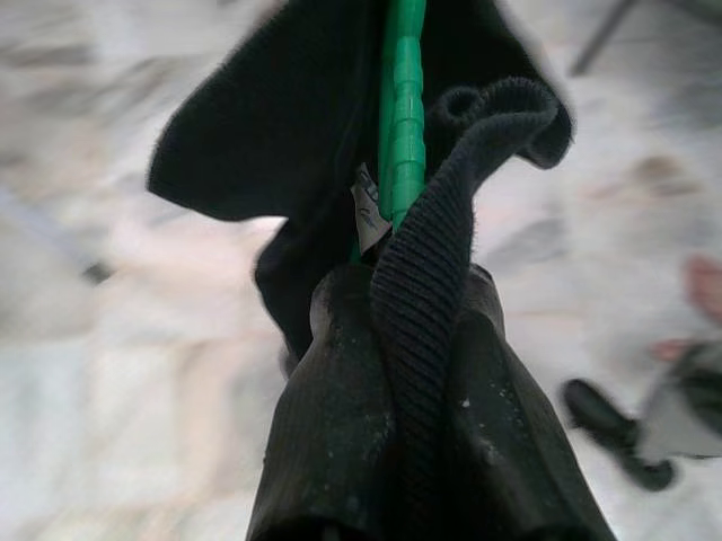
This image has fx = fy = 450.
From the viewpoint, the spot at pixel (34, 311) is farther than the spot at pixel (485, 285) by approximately 0.739 m.
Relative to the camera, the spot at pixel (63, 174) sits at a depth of 0.902 m.
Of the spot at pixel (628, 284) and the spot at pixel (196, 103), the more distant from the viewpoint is the spot at pixel (628, 284).
